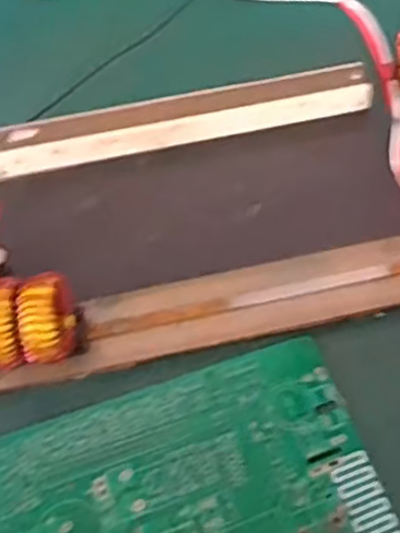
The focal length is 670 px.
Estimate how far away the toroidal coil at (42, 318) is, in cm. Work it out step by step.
Opposite edges: (46, 273), (46, 364)
Real size ~ 5.5 cm
Size in the image = 364 - 273 = 91 px
Depth = focal length * real size / size in the image = 670 * 5.5 / 91 = 40.5 cm
